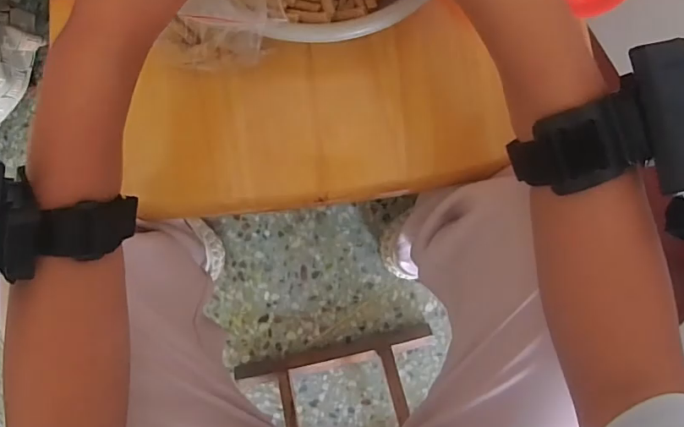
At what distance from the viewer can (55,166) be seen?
206 mm

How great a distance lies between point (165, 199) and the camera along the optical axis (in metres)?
0.361

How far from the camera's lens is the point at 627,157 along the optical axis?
0.215 meters

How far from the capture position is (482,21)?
0.214 meters

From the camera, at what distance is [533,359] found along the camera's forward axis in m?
0.310

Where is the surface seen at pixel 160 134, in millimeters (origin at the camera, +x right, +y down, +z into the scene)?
(-130, -57, 355)

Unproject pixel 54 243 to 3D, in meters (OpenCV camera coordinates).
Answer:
(-0.125, 0.013, 0.201)

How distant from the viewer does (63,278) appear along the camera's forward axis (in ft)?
0.700

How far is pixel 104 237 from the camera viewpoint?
0.227m

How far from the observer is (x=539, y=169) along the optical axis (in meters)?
0.228

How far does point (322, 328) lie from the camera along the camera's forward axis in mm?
818
